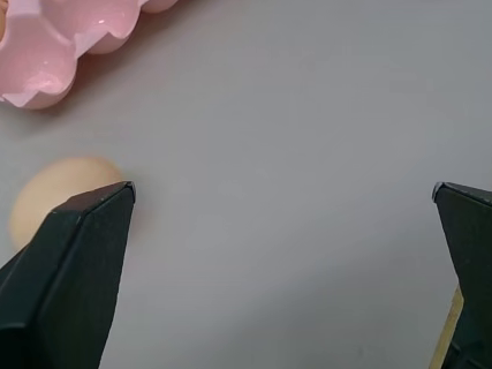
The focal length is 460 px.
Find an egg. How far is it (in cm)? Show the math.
Position in the image: (69, 178)
Edge pixels: (9, 224), (105, 159)
Size in the image = √((105 − 9)² + (224 − 159)²) = 116 px
True size ≈ 4.4 cm
Distance = focal length × true size / size in the image = 460 × 4.4 / 116 = 17.4 cm
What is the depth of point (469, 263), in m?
0.090
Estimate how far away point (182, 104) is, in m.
0.241
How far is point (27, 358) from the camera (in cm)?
6.0
